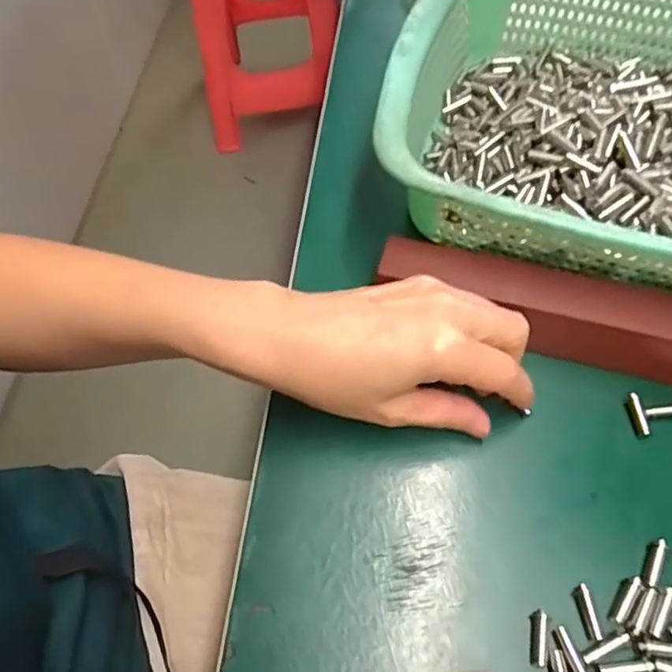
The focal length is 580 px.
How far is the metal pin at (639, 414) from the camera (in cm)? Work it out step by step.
Opposite edges: (629, 393), (645, 438)
Actual size ~ 2.3 cm
Size in pixels = sqrt((645 - 629)**2 + (438 - 393)**2) = 48 px
Distance = focal length * actual size / size in pixels = 580 * 2.3 / 48 = 27.8 cm
